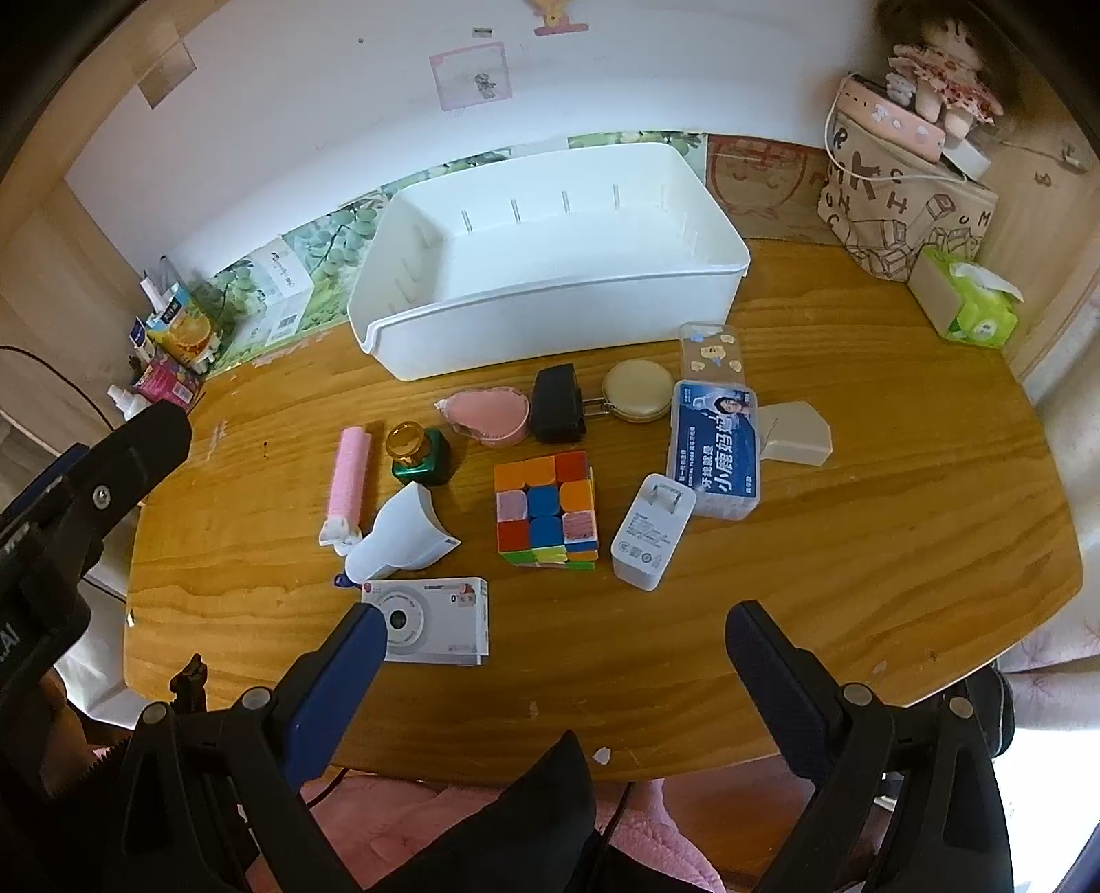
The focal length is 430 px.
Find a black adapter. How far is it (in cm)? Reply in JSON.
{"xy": [557, 404], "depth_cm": 29.3}
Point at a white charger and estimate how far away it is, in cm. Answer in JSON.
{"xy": [649, 533], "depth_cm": 21.7}
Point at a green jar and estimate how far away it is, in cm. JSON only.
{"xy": [420, 454], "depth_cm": 28.1}
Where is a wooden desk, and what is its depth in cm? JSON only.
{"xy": [859, 619], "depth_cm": 22.3}
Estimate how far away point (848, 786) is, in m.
0.042
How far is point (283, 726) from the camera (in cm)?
5.7
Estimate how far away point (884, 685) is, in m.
0.199
